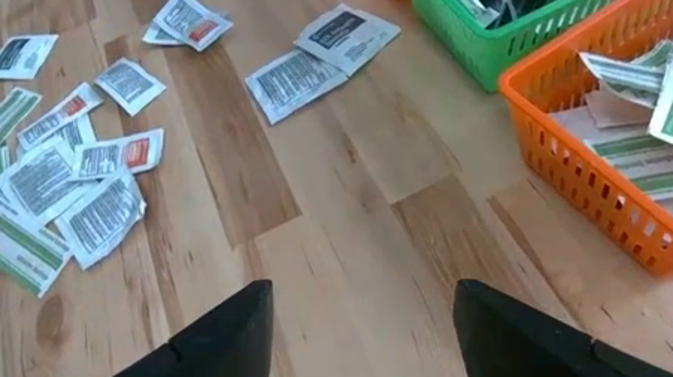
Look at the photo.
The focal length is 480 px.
If the picture were flipped upside down, would the green-and-white strip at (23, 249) be below the white printed packet at (132, 87)?
No.
Which way, right or left in the image, would the white printed packet at (132, 87) be shoved if the green-and-white strip were pushed straight into it?
Right.
To get the green-and-white strip farther from the gripper, should someone slide it right or left in the camera image?
Left.
Does the part of the green basket at (487, 49) fall inside the right half of the frame?
Yes.
